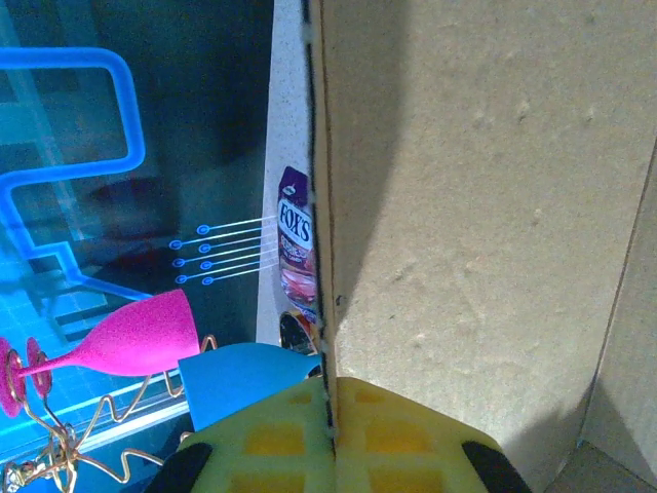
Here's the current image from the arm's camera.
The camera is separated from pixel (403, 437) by 7 cm.
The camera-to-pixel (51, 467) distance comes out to 40 cm.
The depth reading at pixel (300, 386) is 8 cm.
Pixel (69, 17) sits 33 cm from the camera.
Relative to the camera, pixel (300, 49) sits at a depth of 37 cm.
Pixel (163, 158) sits 46 cm from the camera.
